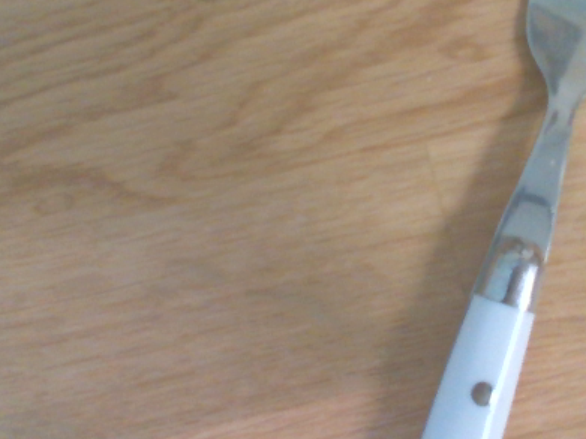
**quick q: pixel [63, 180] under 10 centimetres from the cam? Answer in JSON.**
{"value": false}

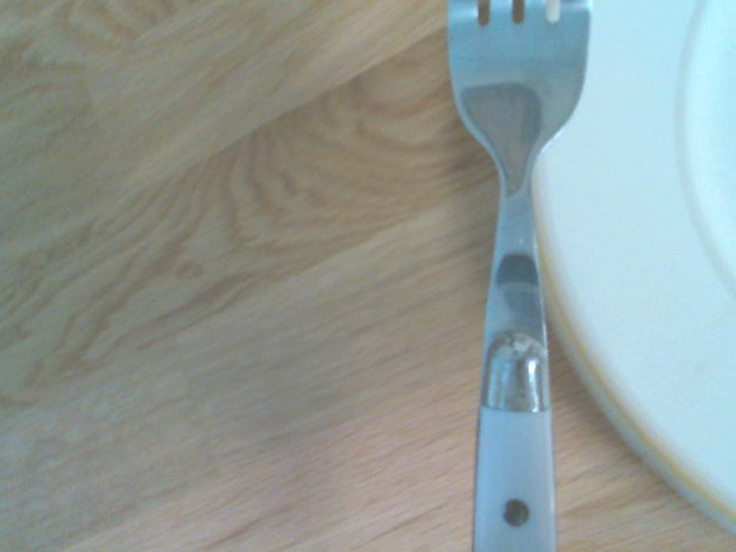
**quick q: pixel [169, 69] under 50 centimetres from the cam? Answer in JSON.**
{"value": true}

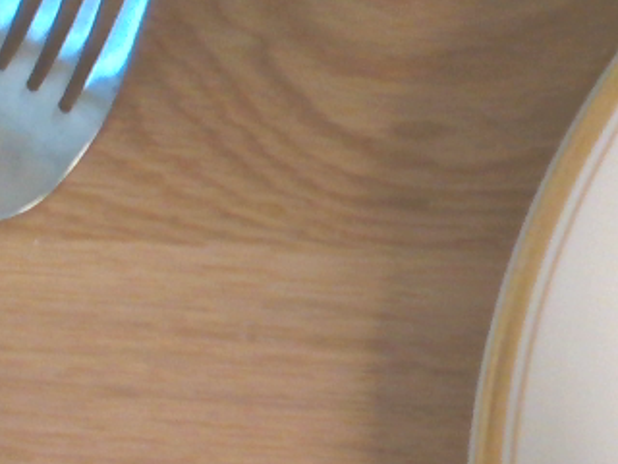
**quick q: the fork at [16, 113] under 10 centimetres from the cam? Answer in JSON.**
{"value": false}

